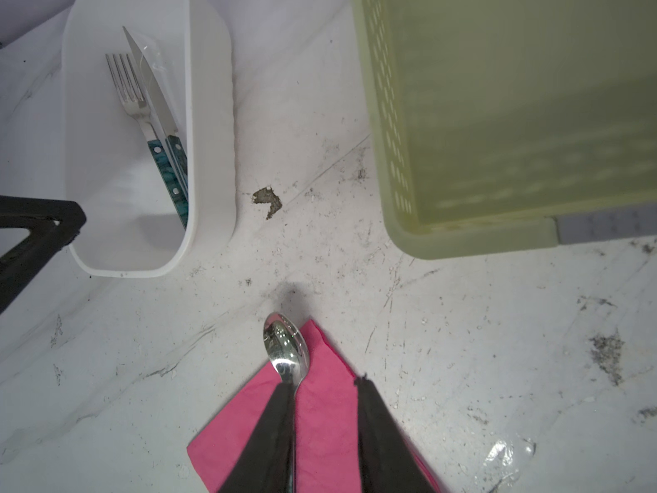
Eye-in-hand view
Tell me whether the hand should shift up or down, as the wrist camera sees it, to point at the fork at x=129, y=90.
Up
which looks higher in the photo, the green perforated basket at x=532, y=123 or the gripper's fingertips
The green perforated basket at x=532, y=123
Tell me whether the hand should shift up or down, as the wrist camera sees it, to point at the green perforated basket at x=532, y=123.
Up
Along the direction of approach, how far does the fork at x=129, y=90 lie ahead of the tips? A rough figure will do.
~28 cm
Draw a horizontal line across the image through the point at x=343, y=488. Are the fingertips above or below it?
Above
